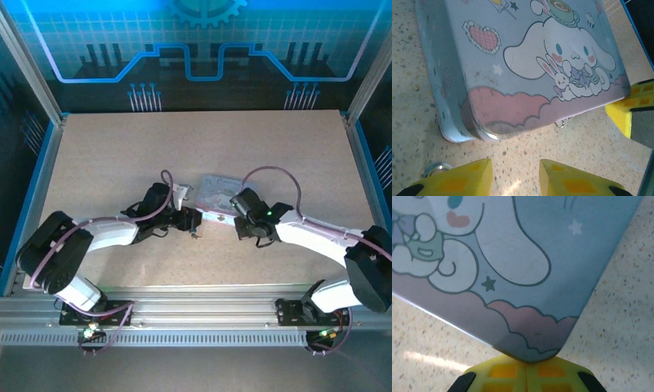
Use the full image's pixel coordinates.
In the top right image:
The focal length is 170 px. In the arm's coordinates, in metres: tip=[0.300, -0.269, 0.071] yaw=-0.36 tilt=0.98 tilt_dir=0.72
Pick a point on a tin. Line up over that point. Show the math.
Tin: pixel (517, 57)
Where the gripper would land: (473, 166)
Offset right in the image ≈ -0.011 m (as if seen from straight overhead; perspective puts the point's pixel right of the landing spot)
Offset up in the image ≈ 0.056 m
Image right, in the arm's axes = (cos(yaw), sin(yaw)) = (cos(-0.36), sin(-0.36)) = (0.936, -0.352)
Image up, in the arm's axes = (-sin(yaw), cos(yaw)) = (0.352, 0.936)
Move = offset right × image right + offset up × image up = -0.011 × (0.936, -0.352) + 0.056 × (0.352, 0.936) = (0.009, 0.056) m
Goal = tip + move = (0.300, -0.269) + (0.009, 0.056) = (0.309, -0.213) m
Length of the move = √(0.009² + 0.056²) = 0.057 m
Lined up to begin with (within 0.02 m)? 0.057 ≥ 0.02, so no
